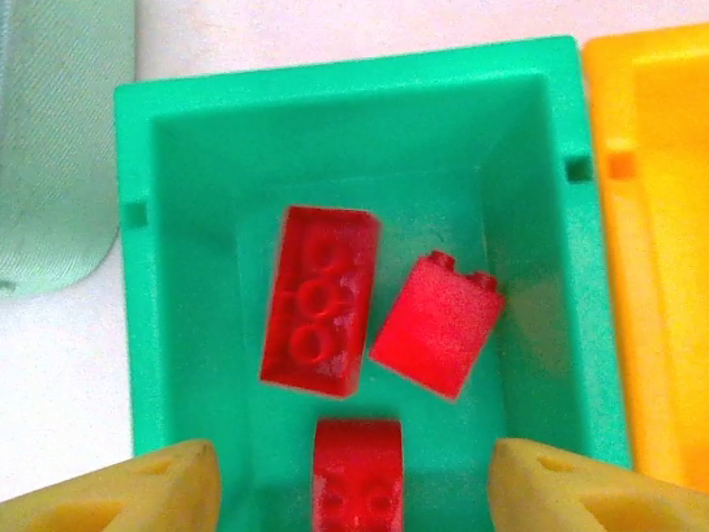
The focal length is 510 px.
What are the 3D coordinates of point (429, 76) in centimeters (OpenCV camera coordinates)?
(1.9, -4.8, 13.0)

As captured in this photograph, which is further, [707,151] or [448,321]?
[707,151]

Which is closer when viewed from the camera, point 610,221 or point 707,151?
point 610,221

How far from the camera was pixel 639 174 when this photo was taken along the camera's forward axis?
12.5 centimetres

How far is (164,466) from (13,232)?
109mm

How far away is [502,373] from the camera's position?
194 mm

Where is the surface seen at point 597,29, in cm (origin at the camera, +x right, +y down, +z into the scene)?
(9.9, -9.6, 21.0)

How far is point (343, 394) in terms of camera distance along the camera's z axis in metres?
0.173

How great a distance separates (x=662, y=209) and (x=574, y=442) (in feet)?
0.381

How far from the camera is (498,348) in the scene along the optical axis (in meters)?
0.195

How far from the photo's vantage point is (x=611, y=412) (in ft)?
0.396

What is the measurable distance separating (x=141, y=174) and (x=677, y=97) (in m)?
0.150

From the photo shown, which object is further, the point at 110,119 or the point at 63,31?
the point at 110,119

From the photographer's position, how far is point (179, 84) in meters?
0.131

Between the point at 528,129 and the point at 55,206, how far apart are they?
149mm

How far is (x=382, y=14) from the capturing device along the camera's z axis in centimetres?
21.3

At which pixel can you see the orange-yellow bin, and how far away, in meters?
[684,224], 0.198 meters

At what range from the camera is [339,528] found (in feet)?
0.573
